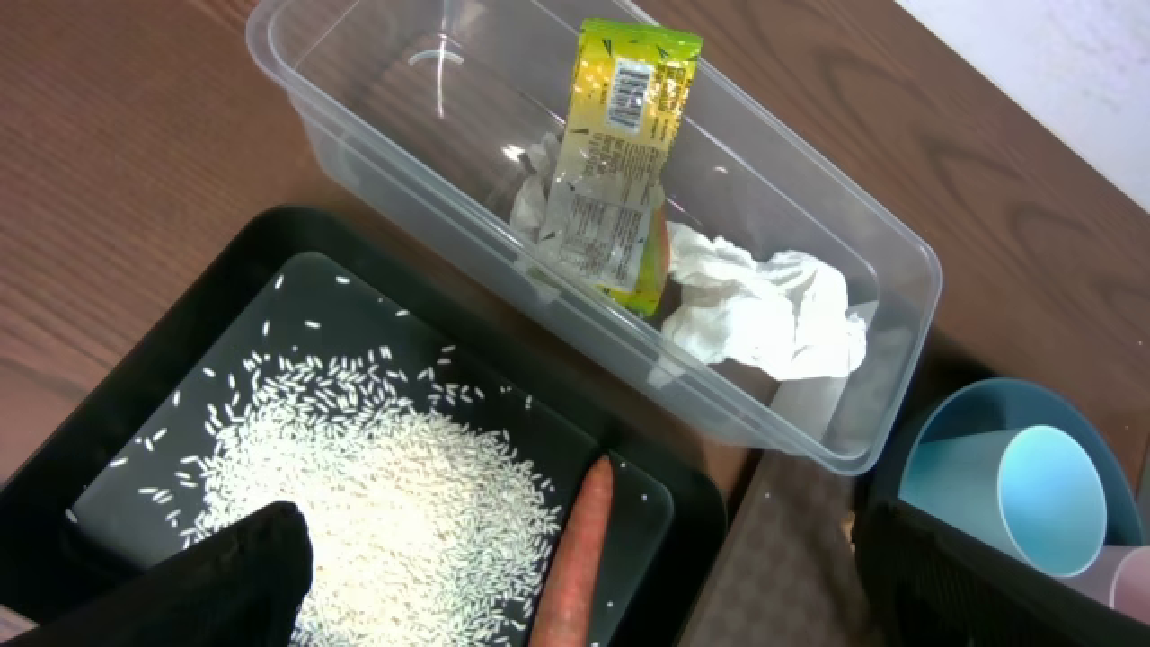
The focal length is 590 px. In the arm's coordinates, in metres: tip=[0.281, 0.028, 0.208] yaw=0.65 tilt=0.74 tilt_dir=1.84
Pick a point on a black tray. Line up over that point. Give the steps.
Black tray: at (65, 559)
Going straight down, the gripper lands at: (438, 477)
Gap right in the picture: about -0.152 m
Gap up in the picture: about -0.034 m
Picture right, in the arm's axes = (cos(yaw), sin(yaw)) = (cos(0.65), sin(0.65)) = (0.796, 0.605)
Picture up, in the arm's axes = (-sin(yaw), cos(yaw)) = (-0.605, 0.796)
Move = gap right * picture right + gap up * picture up = -0.152 * (0.796, 0.605) + (-0.034) * (-0.605, 0.796) = (-0.100, -0.119) m
New position = tip + move = (0.281, 0.028) + (-0.100, -0.119) = (0.181, -0.091) m
Length of the move = sqrt((-0.100)^2 + (-0.119)^2) = 0.155 m
Lined up to begin with (within 0.02 m)? 0.155 >= 0.02, so no
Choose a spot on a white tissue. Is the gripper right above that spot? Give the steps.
White tissue: at (760, 315)
Going straight down, the gripper lands at: (438, 477)
Gap right in the picture: about 0.153 m
Gap up in the picture: about 0.084 m
Picture right, in the arm's axes = (cos(yaw), sin(yaw)) = (cos(0.65), sin(0.65)) = (0.796, 0.605)
Picture up, in the arm's axes = (-sin(yaw), cos(yaw)) = (-0.605, 0.796)
Move = gap right * picture right + gap up * picture up = 0.153 * (0.796, 0.605) + 0.084 * (-0.605, 0.796) = (0.071, 0.159) m
New position = tip + move = (0.281, 0.028) + (0.071, 0.159) = (0.352, 0.187) m
Length of the move = sqrt(0.071^2 + 0.159^2) = 0.174 m
Lined up (within 0.02 m)? 0.174 >= 0.02, so no
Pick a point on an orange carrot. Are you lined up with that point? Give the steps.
Orange carrot: at (565, 583)
Going straight down, the gripper lands at: (438, 477)
Gap right in the picture: about 0.060 m
Gap up in the picture: about -0.050 m
Picture right, in the arm's axes = (cos(yaw), sin(yaw)) = (cos(0.65), sin(0.65)) = (0.796, 0.605)
Picture up, in the arm's axes = (-sin(yaw), cos(yaw)) = (-0.605, 0.796)
Move = gap right * picture right + gap up * picture up = 0.060 * (0.796, 0.605) + (-0.050) * (-0.605, 0.796) = (0.078, -0.004) m
New position = tip + move = (0.281, 0.028) + (0.078, -0.004) = (0.359, 0.024) m
Length of the move = sqrt(0.078^2 + (-0.004)^2) = 0.078 m
Lined up (within 0.02 m)? 0.078 >= 0.02, so no
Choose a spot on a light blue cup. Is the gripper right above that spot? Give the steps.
Light blue cup: at (967, 491)
Going straight down, the gripper lands at: (438, 477)
Gap right in the picture: about 0.271 m
Gap up in the picture: about -0.006 m
Picture right, in the arm's axes = (cos(yaw), sin(yaw)) = (cos(0.65), sin(0.65)) = (0.796, 0.605)
Picture up, in the arm's axes = (-sin(yaw), cos(yaw)) = (-0.605, 0.796)
Move = gap right * picture right + gap up * picture up = 0.271 * (0.796, 0.605) + (-0.006) * (-0.605, 0.796) = (0.219, 0.159) m
New position = tip + move = (0.281, 0.028) + (0.219, 0.159) = (0.500, 0.187) m
Length of the move = sqrt(0.219^2 + 0.159^2) = 0.271 m
Lined up (within 0.02 m)? 0.271 >= 0.02, so no
